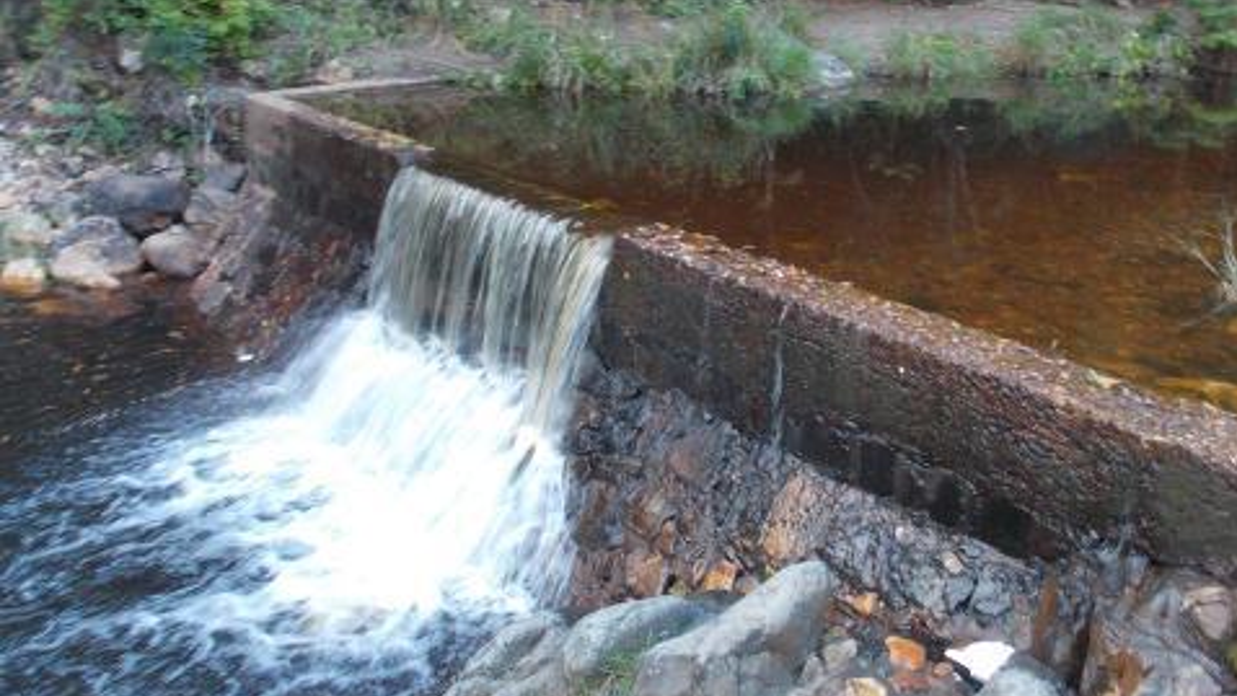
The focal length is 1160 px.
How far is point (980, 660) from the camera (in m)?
3.592
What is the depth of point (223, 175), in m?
8.195
